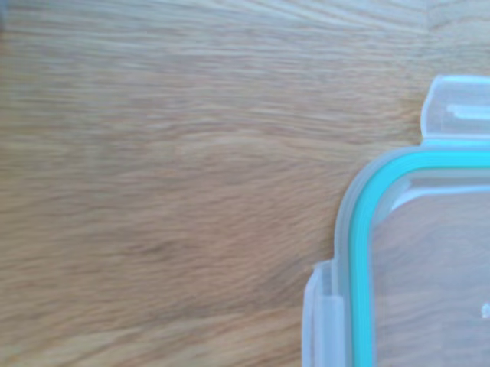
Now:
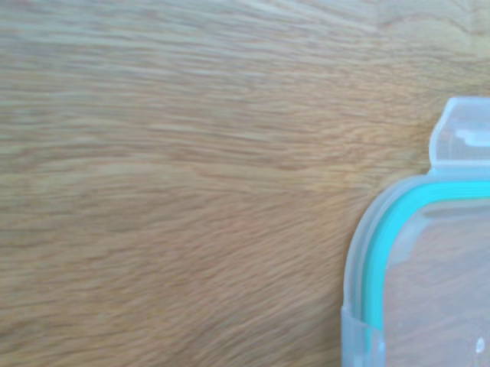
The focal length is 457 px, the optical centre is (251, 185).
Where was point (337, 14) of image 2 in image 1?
[392, 22]
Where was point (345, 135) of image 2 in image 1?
[403, 117]
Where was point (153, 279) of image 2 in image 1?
[254, 220]
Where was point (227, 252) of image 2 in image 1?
[308, 205]
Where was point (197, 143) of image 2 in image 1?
[283, 122]
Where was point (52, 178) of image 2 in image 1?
[187, 145]
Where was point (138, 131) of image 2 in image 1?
[242, 114]
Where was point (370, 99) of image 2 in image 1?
[423, 87]
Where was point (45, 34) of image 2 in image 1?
[183, 49]
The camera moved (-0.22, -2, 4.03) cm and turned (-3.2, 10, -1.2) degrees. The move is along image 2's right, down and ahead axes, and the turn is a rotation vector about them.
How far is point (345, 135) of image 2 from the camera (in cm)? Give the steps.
Match in image 1: (403, 117)
Lens distortion: small
Corrected for the turn = (403, 117) rotated by (3.2, -10, 1.2) degrees = (321, 96)
Parallax in y = 96 − 135 = -39 px
Pixels from centre = 96 − 185 = -89 px
Depth = (focal length × move down − pixels from centre × move ahead) ÷ parallax = (457 × (-2) − (-89) × 4.03) ÷ (-39) = (-914 − (-358.67)) ÷ (-39) = -555.33 ÷ (-39) = 14.2 cm
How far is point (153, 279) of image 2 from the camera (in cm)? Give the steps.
Match in image 1: (254, 220)
Lens distortion: small
Corrected for the turn = (254, 220) rotated by (3.2, -10, 1.2) degrees = (173, 194)
Parallax in y = 194 − 279 = -85 px
Pixels from centre = 194 − 185 = 9 px
Depth = (focal length × move down − pixels from centre × move ahead) ÷ parallax = (457 × (-2) − 9 × 4.03) ÷ (-85) = (-914 − 36.27) ÷ (-85) = -950.27 ÷ (-85) = 11.2 cm
